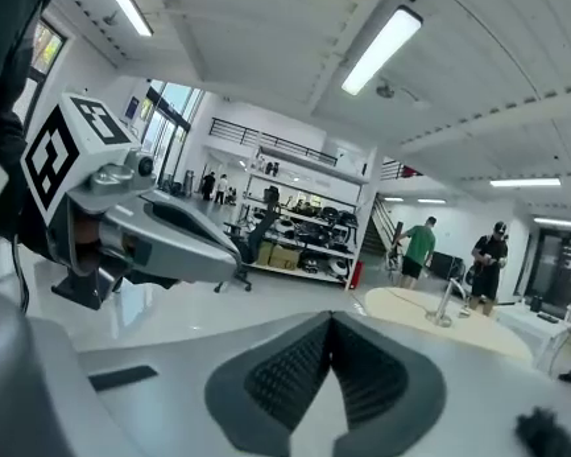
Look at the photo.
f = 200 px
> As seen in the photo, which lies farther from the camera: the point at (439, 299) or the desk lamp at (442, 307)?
The point at (439, 299) is further.
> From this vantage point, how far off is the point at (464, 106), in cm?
Around 151.9 cm.
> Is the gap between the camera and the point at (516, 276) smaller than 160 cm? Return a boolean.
False
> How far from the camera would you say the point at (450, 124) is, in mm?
Depth: 1997 mm.
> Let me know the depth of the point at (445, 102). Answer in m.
Close to 1.655 m.
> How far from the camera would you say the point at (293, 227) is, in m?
Estimated at 3.089 m.
